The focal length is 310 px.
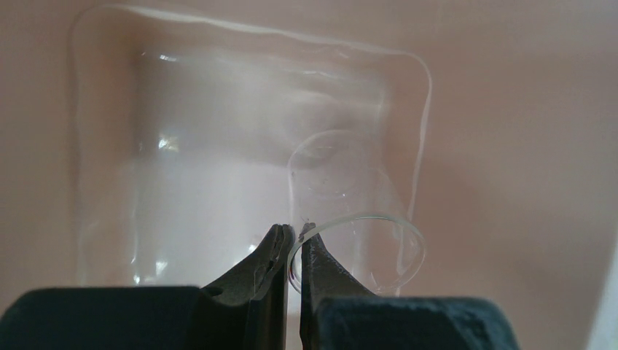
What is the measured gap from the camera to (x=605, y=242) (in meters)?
0.302

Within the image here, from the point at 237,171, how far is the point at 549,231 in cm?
28.9

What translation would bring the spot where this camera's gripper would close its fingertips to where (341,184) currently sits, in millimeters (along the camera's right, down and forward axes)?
(27, -20, 73)

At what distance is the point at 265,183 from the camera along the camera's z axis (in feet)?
0.682

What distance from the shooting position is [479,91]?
9.24 inches

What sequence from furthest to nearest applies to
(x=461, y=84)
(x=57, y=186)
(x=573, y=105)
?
1. (x=573, y=105)
2. (x=461, y=84)
3. (x=57, y=186)

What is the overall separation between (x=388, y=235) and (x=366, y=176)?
0.058 metres

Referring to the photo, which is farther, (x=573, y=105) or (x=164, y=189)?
(x=573, y=105)

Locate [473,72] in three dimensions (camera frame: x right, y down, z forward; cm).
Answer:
(11.8, -7.8, 23.0)

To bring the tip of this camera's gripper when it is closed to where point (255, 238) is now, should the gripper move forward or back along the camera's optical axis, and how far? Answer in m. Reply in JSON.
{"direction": "forward", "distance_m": 0.063}

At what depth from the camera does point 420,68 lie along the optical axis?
0.219 metres

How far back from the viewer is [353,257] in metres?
0.239

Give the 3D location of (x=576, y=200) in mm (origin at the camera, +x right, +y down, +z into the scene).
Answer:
(241, 21, 283)

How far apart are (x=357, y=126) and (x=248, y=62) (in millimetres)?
81

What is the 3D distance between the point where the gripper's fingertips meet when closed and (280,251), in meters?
0.044

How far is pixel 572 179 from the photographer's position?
0.275m

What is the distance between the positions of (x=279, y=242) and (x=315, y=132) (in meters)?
0.109

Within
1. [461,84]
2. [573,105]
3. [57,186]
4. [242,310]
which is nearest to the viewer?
[242,310]

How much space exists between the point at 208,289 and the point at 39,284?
0.188 meters

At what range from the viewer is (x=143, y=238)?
0.648 feet

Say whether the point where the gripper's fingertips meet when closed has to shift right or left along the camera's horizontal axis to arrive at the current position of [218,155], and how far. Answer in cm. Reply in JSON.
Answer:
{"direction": "left", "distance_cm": 5.2}

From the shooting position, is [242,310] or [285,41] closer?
[242,310]

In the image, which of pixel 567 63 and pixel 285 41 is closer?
pixel 285 41

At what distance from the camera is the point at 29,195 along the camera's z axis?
0.174 metres

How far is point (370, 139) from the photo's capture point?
0.718 ft

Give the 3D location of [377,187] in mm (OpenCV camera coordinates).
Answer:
(48, 7, 233)

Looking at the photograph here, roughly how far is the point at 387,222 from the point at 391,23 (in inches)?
5.68
